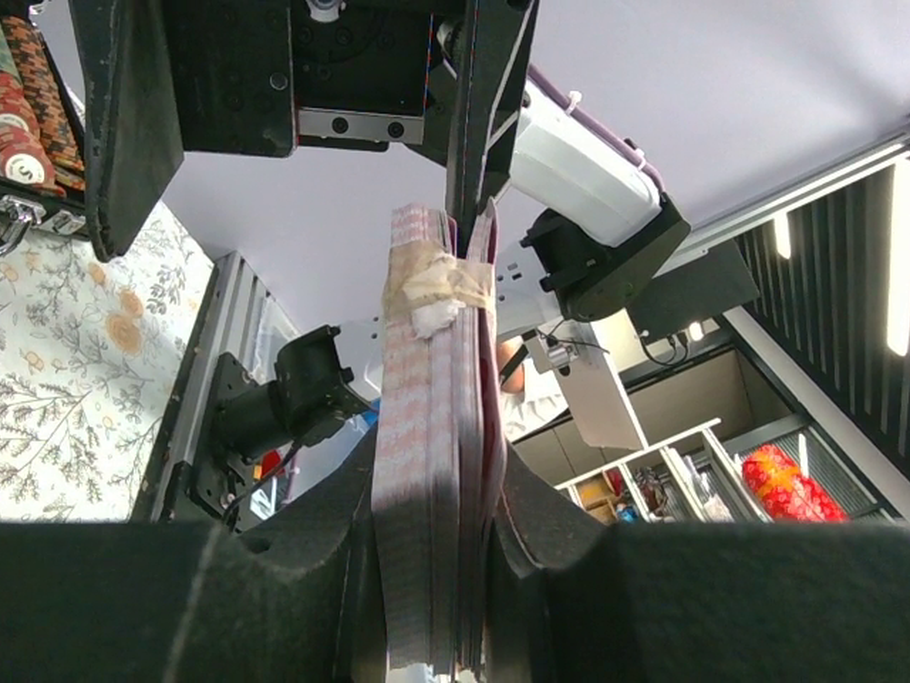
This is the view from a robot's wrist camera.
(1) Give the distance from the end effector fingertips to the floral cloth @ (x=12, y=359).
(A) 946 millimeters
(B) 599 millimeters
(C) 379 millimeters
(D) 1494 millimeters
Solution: C
